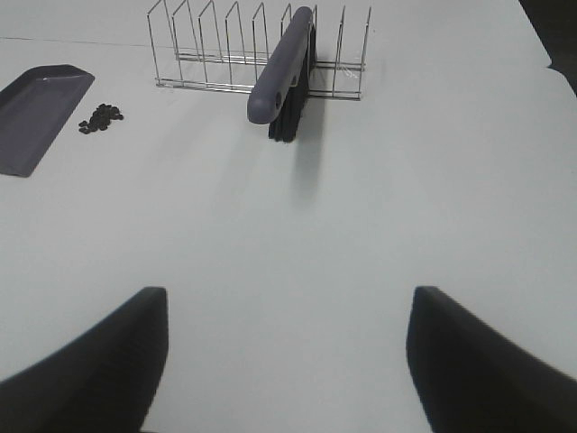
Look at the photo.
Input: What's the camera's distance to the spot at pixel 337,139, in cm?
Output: ~57.3 centimetres
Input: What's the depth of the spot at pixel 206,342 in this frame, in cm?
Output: ~38.4 centimetres
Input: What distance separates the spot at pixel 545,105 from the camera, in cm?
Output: ~61.9 centimetres
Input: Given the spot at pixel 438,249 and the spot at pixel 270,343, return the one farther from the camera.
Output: the spot at pixel 438,249
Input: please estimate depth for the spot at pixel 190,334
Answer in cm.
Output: ~38.9 centimetres
